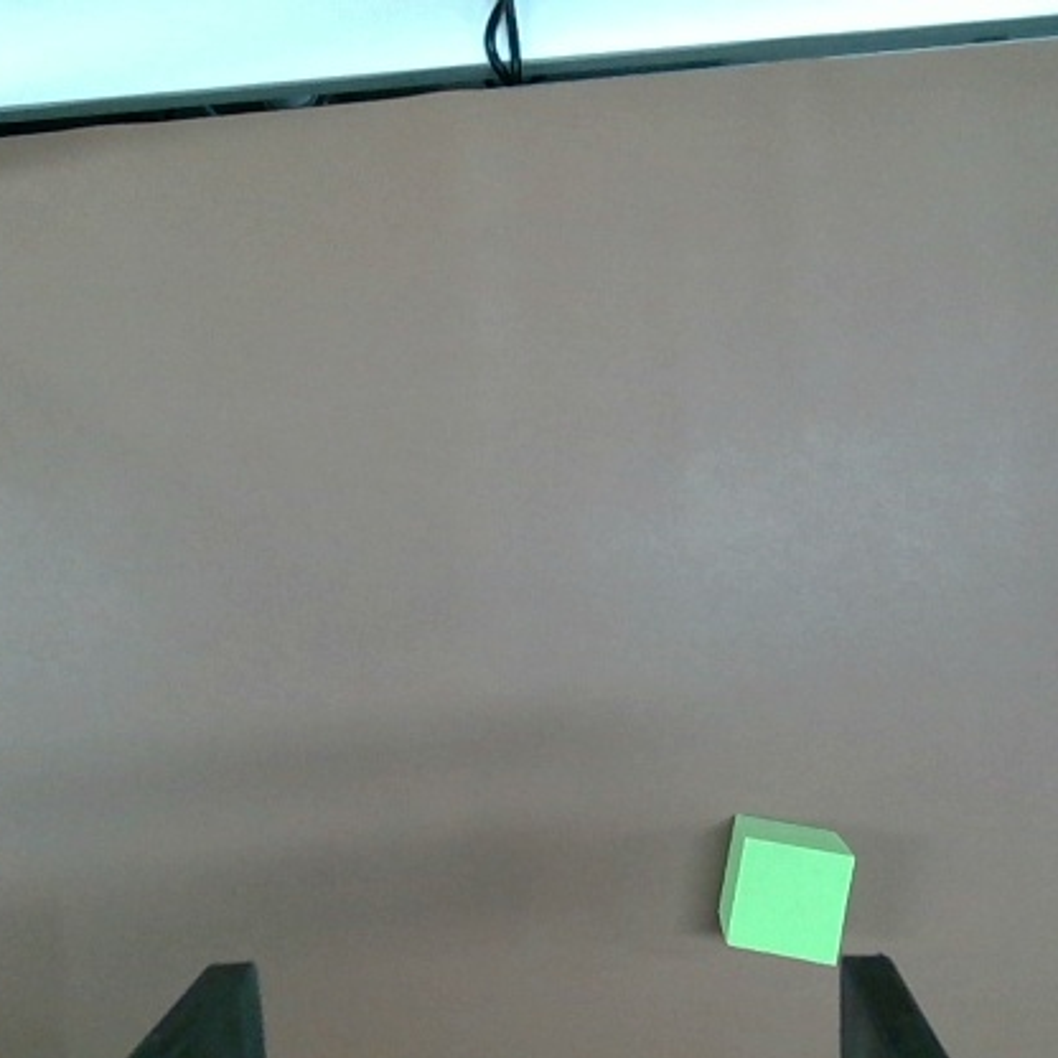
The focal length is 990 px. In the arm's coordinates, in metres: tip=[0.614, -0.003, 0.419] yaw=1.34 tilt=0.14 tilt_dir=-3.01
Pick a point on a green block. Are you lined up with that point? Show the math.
Green block: at (784, 891)
Spot straight below the gripper: (630, 723)
Gap right in the picture ≈ 0.083 m
Gap up in the picture ≈ -0.086 m
Picture right, in the arm's axes = (cos(yaw), sin(yaw)) = (cos(1.34), sin(1.34)) = (0.229, 0.973)
Picture up, in the arm's axes = (-sin(yaw), cos(yaw)) = (-0.973, 0.229)
Move = gap right × picture right + gap up × picture up = 0.083 × (0.229, 0.973) + (-0.086) × (-0.973, 0.229) = (0.103, 0.061) m
Target = tip + move = (0.614, -0.003) + (0.103, 0.061) = (0.717, 0.058) m
Length of the move = √(0.103² + 0.061²) = 0.120 m
Lined up (within 0.02 m)? 0.120 ≥ 0.02, so no
